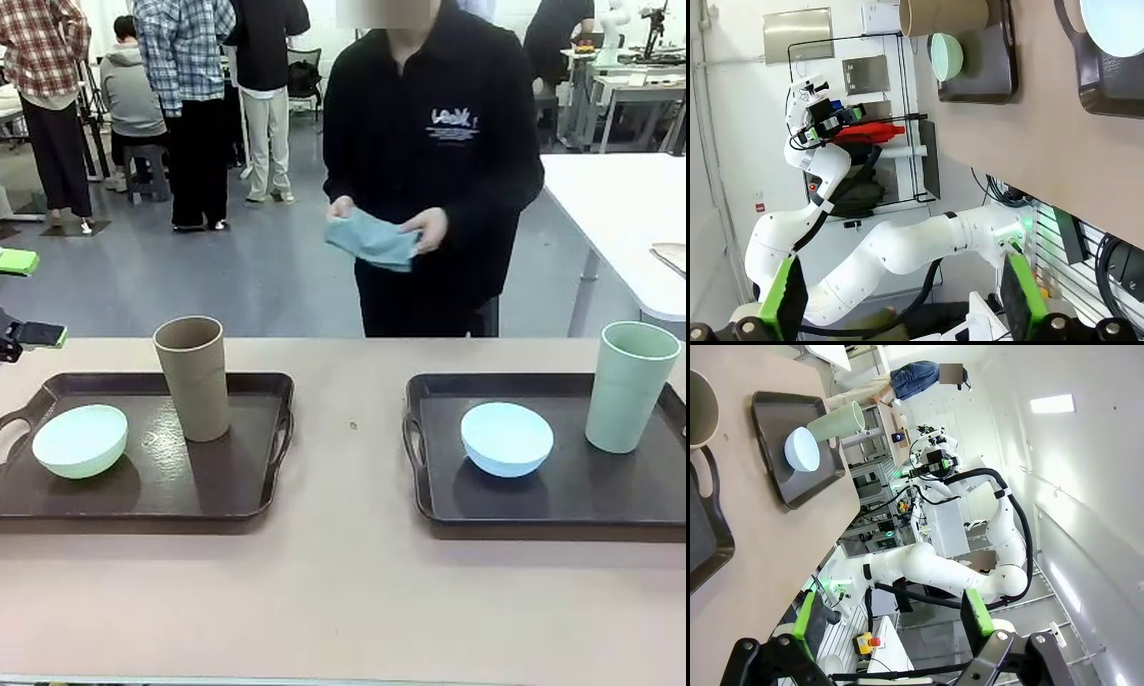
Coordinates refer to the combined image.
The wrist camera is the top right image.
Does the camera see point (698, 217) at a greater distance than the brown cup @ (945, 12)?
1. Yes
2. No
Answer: 1. Yes
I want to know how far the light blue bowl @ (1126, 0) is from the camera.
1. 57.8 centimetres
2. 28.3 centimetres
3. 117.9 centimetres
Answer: 2. 28.3 centimetres
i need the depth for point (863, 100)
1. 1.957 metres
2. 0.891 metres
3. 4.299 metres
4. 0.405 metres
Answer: 3. 4.299 metres
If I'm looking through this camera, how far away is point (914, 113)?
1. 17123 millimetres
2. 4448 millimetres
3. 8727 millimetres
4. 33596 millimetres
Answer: 2. 4448 millimetres
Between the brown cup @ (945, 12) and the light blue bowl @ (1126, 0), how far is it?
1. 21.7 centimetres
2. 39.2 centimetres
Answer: 2. 39.2 centimetres
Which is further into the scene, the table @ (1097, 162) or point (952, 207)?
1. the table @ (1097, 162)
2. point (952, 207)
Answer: 2. point (952, 207)
